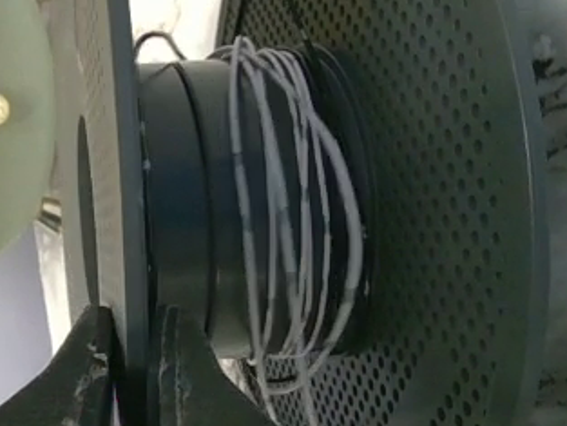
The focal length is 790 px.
Give me the range from the camera to point (180,48). I need it in inches. Reply in plain English. -> Depth: 13.4 inches.
From where this photo was taken, how far away is point (499,272) (inches)? Reply in plain English. -> The depth is 5.7 inches.
What is the distance between point (495,363) and point (529,176), measured point to point (inches)? Reply in plain English. -> Around 1.3 inches, point to point.
What distance is there between point (245,191) and point (468,13) (inches)? Reply in plain English. -> Close to 2.3 inches.
For this image, determine the depth of point (468,13). I need it in inches. Reply in plain English. -> 6.0 inches, roughly.
If I'm looking through this camera, how far away is point (245,191) (inches)? Reply in plain English. -> Approximately 7.0 inches.
